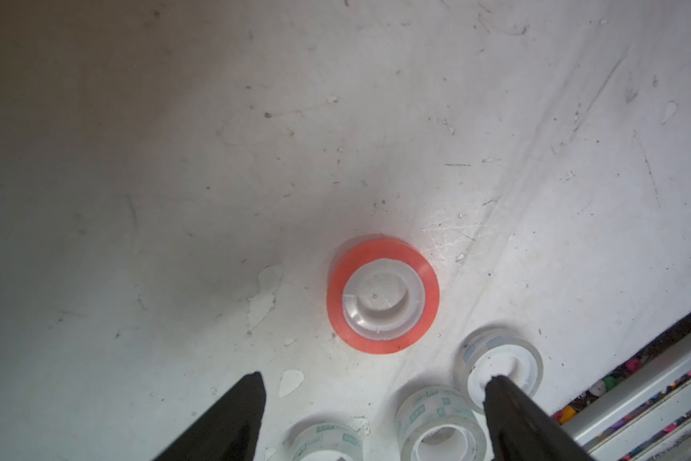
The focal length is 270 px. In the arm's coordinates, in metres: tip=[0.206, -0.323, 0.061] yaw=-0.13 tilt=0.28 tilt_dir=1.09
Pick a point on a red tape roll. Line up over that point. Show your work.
Red tape roll: pixel (386, 248)
Going straight down, the gripper lands at: (371, 328)
Gap right in the image ~ 0.007 m
Gap up in the image ~ 0.038 m
Image right, in the arm's axes = (cos(yaw), sin(yaw)) = (cos(-0.13), sin(-0.13)) = (0.992, -0.130)
Image up, in the arm's axes = (-sin(yaw), cos(yaw)) = (0.130, 0.992)
Move = gap right * image right + gap up * image up = 0.007 * (0.992, -0.130) + 0.038 * (0.130, 0.992) = (0.012, 0.037) m
Goal = tip + move = (0.206, -0.323) + (0.012, 0.037) = (0.218, -0.286) m
Length of the move = sqrt(0.012**2 + 0.037**2) = 0.039 m
Lined up before the move (within 0.02 m)? 0.039 >= 0.02, so no
